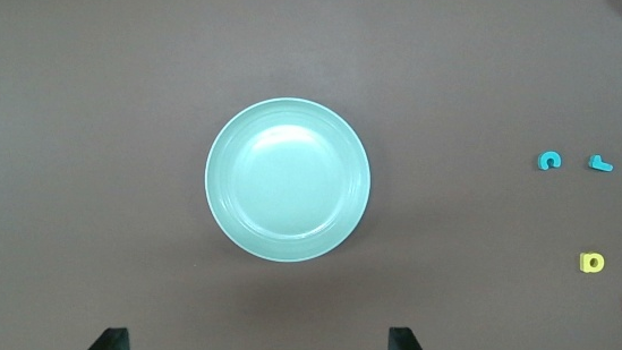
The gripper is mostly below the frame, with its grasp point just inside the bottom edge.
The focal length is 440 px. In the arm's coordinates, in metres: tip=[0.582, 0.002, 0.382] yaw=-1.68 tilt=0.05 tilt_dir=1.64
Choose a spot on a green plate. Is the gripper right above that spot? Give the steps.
Green plate: pixel (288, 169)
Going straight down, the gripper lands at: (294, 191)
Offset right in the picture ≈ -0.008 m
Offset up in the picture ≈ 0.028 m
Picture right, in the arm's axes = (cos(yaw), sin(yaw)) = (cos(-1.68), sin(-1.68)) = (-0.109, -0.994)
Picture up, in the arm's axes = (-sin(yaw), cos(yaw)) = (0.994, -0.109)
Move = offset right * picture right + offset up * picture up = -0.008 * (-0.109, -0.994) + 0.028 * (0.994, -0.109) = (0.029, 0.005) m
Goal = tip + move = (0.582, 0.002) + (0.029, 0.005) = (0.611, 0.007) m
Distance to move = sqrt(0.029^2 + 0.005^2) = 0.029 m
Lined up (within 0.02 m)? 0.029 >= 0.02, so no
